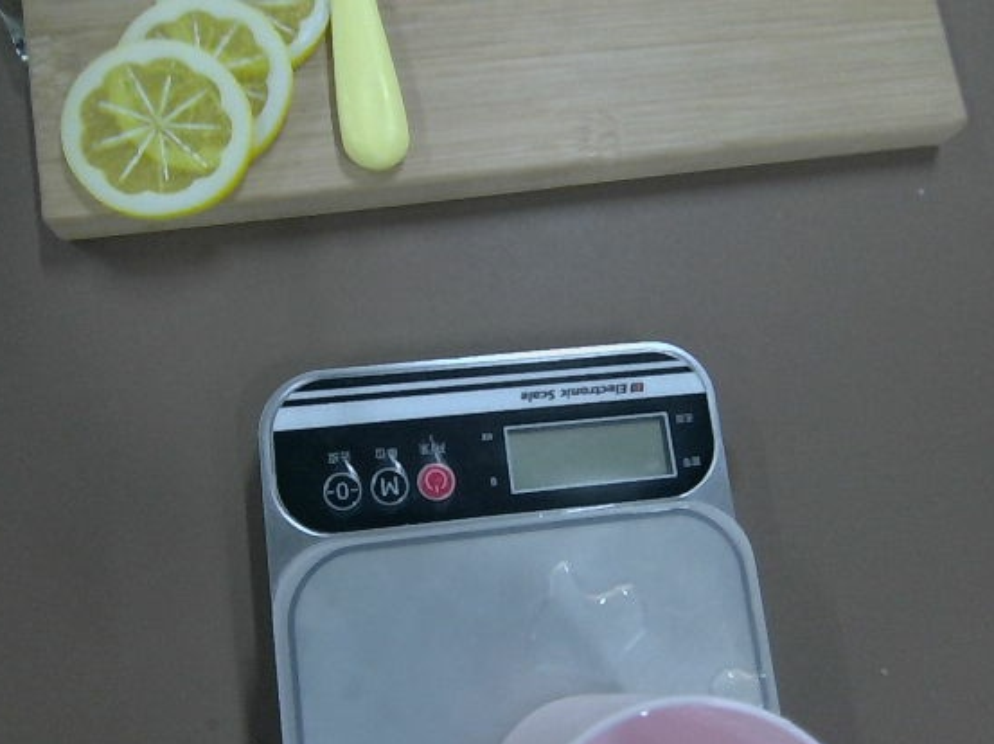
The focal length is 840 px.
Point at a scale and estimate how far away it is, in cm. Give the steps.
Pixel: (505, 538)
Edge pixels: (274, 627), (758, 584)
Size in the image = √((758 − 274)² + (627 − 584)²) = 486 px
Actual size ≈ 14.2 cm
Distance = focal length × actual size / size in the image = 840 × 14.2 / 486 = 24.5 cm
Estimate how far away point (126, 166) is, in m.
0.265
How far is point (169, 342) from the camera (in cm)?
28.0
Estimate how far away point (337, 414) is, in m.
0.261
